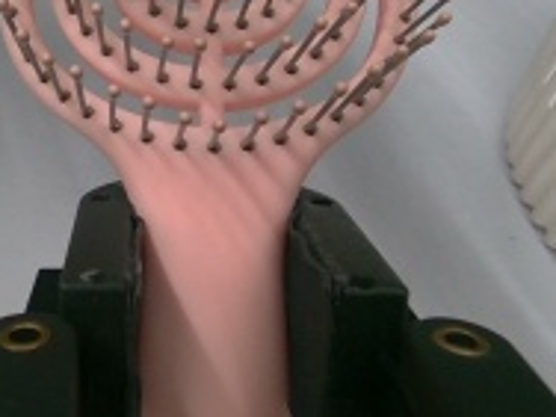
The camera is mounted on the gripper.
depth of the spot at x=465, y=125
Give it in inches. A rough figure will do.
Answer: ~9 inches
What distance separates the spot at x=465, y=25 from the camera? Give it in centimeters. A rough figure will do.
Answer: ~26 centimeters
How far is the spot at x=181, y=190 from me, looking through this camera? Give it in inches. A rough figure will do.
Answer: ~3 inches
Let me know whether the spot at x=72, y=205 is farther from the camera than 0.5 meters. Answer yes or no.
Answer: no
